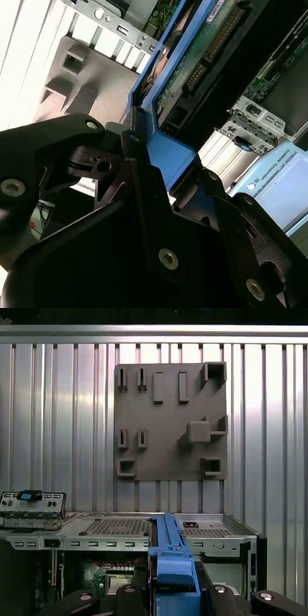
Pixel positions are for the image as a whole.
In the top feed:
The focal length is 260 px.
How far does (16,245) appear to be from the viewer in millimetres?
65

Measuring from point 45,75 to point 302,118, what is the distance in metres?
0.411

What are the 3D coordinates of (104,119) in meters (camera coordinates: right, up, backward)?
(-0.093, 0.064, -0.479)

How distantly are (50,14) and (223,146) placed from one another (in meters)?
0.395

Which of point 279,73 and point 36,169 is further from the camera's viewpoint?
point 279,73

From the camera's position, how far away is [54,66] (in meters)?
0.426

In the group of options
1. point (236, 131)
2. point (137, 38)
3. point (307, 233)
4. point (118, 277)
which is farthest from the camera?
point (307, 233)

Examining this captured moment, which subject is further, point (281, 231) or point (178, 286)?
point (281, 231)

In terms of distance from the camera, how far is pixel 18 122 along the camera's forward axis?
486mm

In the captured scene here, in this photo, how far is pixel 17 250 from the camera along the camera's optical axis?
0.064m

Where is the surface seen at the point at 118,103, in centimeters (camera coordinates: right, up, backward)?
(-6.5, 9.2, -46.4)

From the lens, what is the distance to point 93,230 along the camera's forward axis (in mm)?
71

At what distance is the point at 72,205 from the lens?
4.531 ft

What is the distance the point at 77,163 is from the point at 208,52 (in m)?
0.081

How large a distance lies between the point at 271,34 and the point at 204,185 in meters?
0.073

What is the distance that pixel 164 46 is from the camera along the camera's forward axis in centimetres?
20.9

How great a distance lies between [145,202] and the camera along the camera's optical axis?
0.263ft
